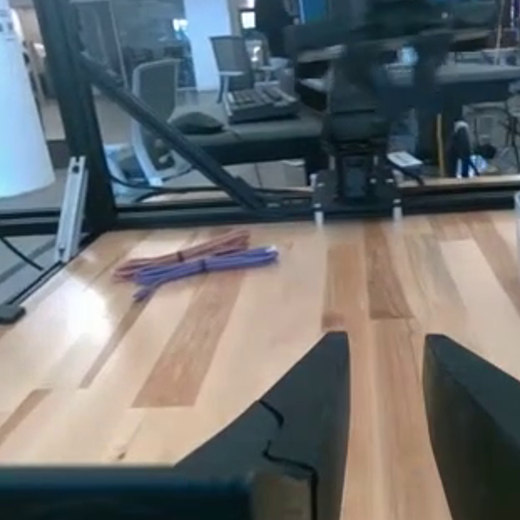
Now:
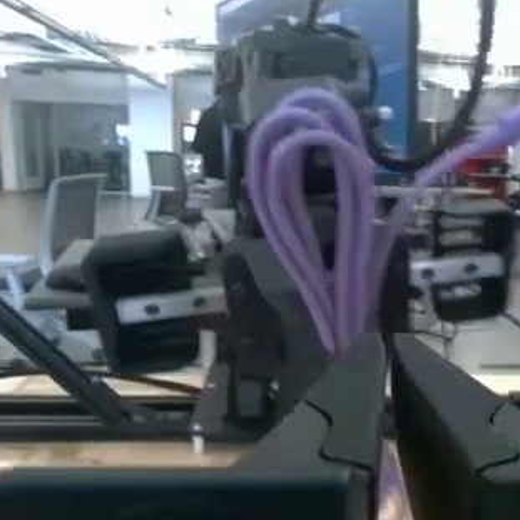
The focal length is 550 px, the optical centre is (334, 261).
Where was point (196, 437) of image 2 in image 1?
[317, 212]
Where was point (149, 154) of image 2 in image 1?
[213, 40]
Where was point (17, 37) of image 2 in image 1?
out of view
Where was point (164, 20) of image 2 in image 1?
out of view
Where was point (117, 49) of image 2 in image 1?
out of view
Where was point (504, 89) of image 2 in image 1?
out of view
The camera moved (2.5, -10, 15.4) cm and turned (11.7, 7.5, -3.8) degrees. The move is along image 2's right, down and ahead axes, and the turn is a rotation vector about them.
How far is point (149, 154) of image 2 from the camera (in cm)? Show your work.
Same point in image 1: (213, 40)
Lens distortion: small
With the camera's turn undone = (213, 40) rotated by (-11.7, -7.5, 3.8) degrees = (156, 147)
Shift in x = 156 − 149 = 7 px, too small to triangulate
Depth ≈ 454.9 cm
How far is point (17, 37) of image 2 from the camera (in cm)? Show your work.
Same point in image 1: out of view, so can't triangulate
Depth ≈ 462.9 cm
